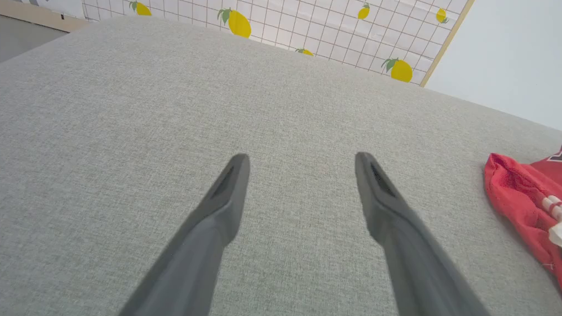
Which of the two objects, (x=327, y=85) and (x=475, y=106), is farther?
(x=475, y=106)

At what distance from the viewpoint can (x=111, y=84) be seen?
10.39 inches

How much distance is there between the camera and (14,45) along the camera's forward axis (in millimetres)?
895

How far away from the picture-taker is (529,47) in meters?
0.934

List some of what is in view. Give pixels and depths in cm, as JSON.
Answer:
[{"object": "garment", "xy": [524, 190], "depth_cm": 23.9}]

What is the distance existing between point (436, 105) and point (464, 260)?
0.256 m

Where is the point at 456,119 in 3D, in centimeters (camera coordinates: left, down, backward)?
(-24.3, -5.4, -35.8)

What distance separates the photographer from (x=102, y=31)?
35.8cm

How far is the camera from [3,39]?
90.4 cm

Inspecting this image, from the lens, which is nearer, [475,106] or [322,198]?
[322,198]

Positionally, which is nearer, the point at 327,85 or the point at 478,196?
the point at 478,196

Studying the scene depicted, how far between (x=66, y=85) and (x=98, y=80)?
0.089ft

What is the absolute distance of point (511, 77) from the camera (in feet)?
3.349

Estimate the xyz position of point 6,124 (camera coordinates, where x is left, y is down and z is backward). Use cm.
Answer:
(21.7, -2.6, -20.8)

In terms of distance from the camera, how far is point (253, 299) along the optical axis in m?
0.159

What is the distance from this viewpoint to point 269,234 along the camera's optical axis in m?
0.184

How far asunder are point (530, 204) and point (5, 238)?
1.260ft

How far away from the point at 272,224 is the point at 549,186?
26.4 centimetres
